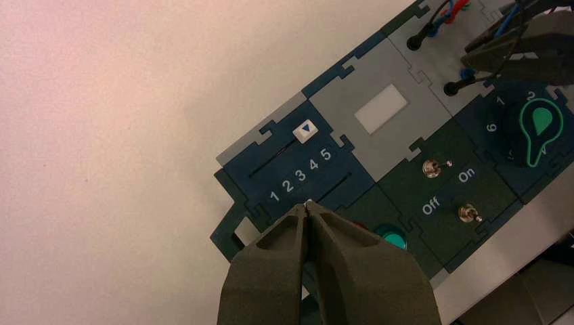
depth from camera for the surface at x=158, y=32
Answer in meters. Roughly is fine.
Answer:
Roughly 0.35 m
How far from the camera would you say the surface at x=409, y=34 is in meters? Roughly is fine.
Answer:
Roughly 0.28 m
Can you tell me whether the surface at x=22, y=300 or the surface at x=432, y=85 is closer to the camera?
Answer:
The surface at x=432, y=85
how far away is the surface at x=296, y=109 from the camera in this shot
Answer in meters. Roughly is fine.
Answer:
Roughly 0.27 m
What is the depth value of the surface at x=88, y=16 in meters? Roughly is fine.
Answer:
Roughly 0.35 m
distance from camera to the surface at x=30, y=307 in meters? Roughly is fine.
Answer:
Roughly 0.32 m
